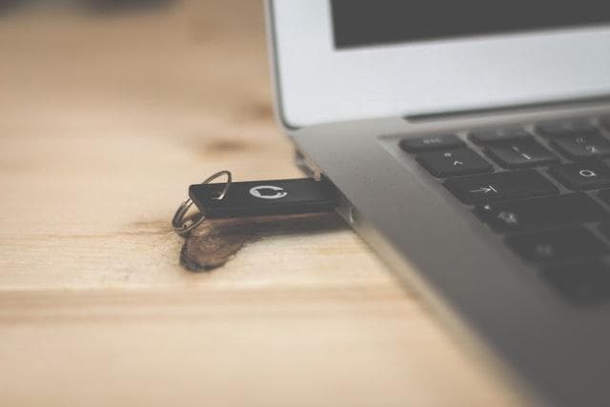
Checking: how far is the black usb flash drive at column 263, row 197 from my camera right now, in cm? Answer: 27.3 centimeters.
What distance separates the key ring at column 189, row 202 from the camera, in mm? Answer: 279 millimeters.
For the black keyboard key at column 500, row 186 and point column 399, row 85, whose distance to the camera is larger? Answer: Point column 399, row 85.
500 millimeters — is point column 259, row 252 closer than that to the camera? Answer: Yes.
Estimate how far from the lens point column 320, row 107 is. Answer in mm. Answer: 306 millimeters.
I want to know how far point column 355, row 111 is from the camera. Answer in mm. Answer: 308 millimeters.
